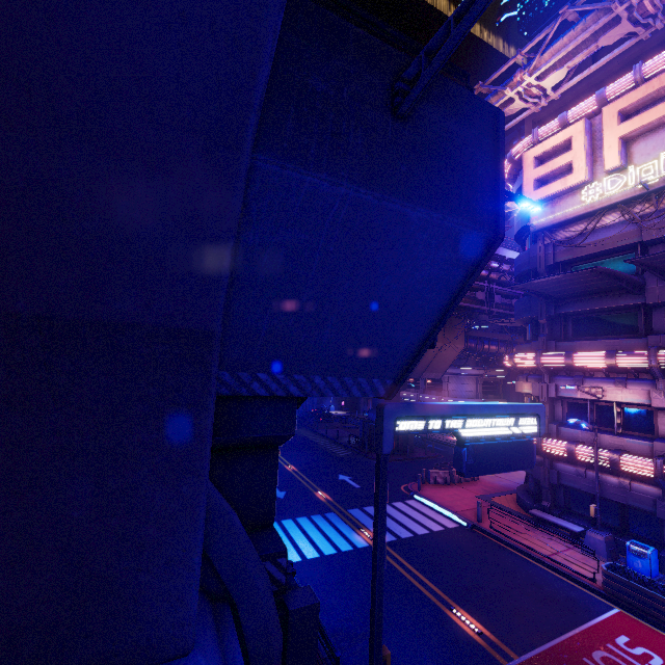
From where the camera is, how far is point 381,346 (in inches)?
302

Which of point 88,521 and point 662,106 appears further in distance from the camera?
point 662,106

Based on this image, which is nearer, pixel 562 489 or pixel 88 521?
pixel 88 521

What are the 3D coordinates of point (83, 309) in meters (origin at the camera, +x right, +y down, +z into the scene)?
(-2.73, -0.26, 3.65)

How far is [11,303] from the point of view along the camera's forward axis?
11.1 feet

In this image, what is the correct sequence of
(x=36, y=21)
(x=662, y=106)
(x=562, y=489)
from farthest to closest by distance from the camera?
(x=562, y=489) → (x=662, y=106) → (x=36, y=21)

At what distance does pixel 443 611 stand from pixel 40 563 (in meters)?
12.8

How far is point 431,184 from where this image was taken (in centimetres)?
579

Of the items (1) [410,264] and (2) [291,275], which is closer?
(2) [291,275]

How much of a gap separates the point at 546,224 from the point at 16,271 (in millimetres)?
22752

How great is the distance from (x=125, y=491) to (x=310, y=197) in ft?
14.6

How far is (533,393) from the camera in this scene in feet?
64.5

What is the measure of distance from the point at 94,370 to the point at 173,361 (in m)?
0.80

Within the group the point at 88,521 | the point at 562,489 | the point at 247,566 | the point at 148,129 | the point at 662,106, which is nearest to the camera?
the point at 148,129

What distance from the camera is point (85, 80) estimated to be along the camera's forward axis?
9.26ft

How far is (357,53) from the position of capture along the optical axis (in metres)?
5.29

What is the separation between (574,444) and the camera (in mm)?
16938

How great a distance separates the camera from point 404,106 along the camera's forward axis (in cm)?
537

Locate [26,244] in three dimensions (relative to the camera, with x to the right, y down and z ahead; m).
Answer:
(-3.01, -0.86, 3.27)

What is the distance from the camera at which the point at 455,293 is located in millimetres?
7195

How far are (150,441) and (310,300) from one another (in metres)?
3.44

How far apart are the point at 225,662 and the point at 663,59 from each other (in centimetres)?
2583

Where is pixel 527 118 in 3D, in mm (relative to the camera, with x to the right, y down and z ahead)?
(13760, -15081, 23484)
